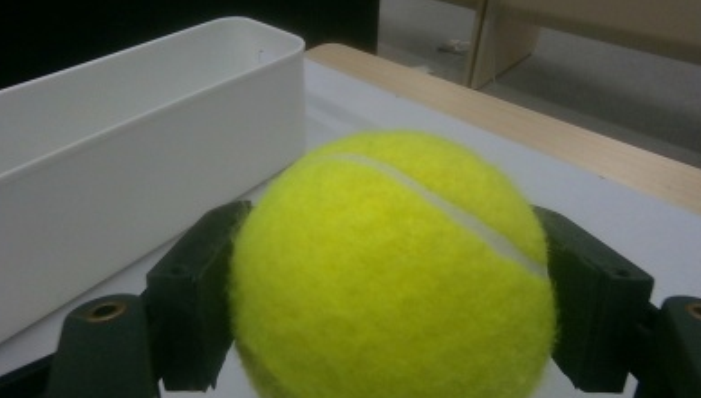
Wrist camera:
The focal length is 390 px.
Work out how far pixel x=575, y=217 is from the camera's viewpoint.
a. 11.0 inches
b. 2.3 inches
c. 24.3 inches
d. 5.0 inches
a.
Depth estimate for pixel x=11, y=120, please.
a. 2.0 inches
b. 4.3 inches
c. 9.4 inches
c.
Which one is more distant from the lens: the ball seen at x=392, y=281 or pixel x=71, y=275?
a. pixel x=71, y=275
b. the ball seen at x=392, y=281
a.
Tell me the distance between the camera and pixel x=170, y=293.
a. 1.5 inches
b. 7.1 inches
c. 2.6 inches
d. 4.3 inches
c.
Between the ball seen at x=392, y=281 and pixel x=443, y=217, what's the distance?
a. 0.5 inches
b. 1.1 inches
a.
Tell which is farther away: pixel x=477, y=78 or pixel x=443, y=217.
a. pixel x=477, y=78
b. pixel x=443, y=217
a.
Checking: how far is pixel x=188, y=261 from pixel x=170, y=293?
0.3 inches
